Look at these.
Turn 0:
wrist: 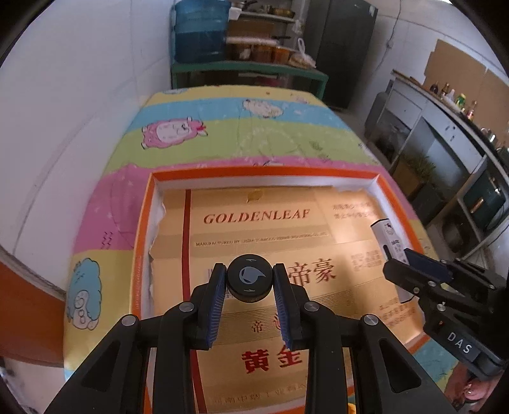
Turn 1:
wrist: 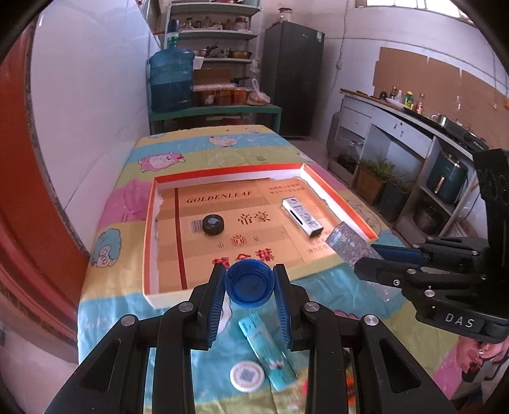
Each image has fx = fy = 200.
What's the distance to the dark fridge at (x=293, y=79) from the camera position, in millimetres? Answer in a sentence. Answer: The camera sees the dark fridge at (x=293, y=79) at a depth of 1869 mm.
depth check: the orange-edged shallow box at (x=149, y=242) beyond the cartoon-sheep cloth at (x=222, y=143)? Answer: Nope
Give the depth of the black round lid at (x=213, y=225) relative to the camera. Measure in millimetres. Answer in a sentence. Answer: From the viewpoint of this photo, the black round lid at (x=213, y=225) is 257 mm away.
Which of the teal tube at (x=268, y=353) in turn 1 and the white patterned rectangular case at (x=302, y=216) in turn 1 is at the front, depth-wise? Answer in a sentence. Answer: Of the teal tube at (x=268, y=353) in turn 1 and the white patterned rectangular case at (x=302, y=216) in turn 1, nearest the camera position is the teal tube.
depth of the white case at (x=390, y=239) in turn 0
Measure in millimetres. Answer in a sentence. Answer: The range from the camera to the white case at (x=390, y=239) in turn 0 is 137 mm.
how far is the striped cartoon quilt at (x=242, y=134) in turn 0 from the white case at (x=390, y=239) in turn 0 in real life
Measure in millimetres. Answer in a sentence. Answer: The white case at (x=390, y=239) in turn 0 and the striped cartoon quilt at (x=242, y=134) in turn 0 are 266 mm apart.
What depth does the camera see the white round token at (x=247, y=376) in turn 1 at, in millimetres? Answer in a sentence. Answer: The range from the camera to the white round token at (x=247, y=376) in turn 1 is 120 mm.
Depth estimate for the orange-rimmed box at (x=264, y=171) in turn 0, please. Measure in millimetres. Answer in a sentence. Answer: The depth at the orange-rimmed box at (x=264, y=171) in turn 0 is 212 mm.
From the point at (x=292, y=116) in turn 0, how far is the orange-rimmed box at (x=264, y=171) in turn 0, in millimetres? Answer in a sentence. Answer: The real-world distance between the point at (x=292, y=116) in turn 0 and the orange-rimmed box at (x=264, y=171) in turn 0 is approximately 247 mm.
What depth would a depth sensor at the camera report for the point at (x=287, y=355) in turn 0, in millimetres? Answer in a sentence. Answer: The estimated depth of the point at (x=287, y=355) in turn 0 from the camera is 128 mm.
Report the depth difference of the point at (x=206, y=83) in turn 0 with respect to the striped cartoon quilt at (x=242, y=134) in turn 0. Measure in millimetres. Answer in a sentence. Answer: Depth-wise, the point at (x=206, y=83) in turn 0 exceeds the striped cartoon quilt at (x=242, y=134) in turn 0 by 1044 mm.
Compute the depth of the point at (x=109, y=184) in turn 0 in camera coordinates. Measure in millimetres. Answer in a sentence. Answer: The point at (x=109, y=184) in turn 0 lies at roughly 214 mm from the camera.
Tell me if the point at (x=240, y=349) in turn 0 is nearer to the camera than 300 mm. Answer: Yep
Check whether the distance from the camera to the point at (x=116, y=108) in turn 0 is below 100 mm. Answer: Nope
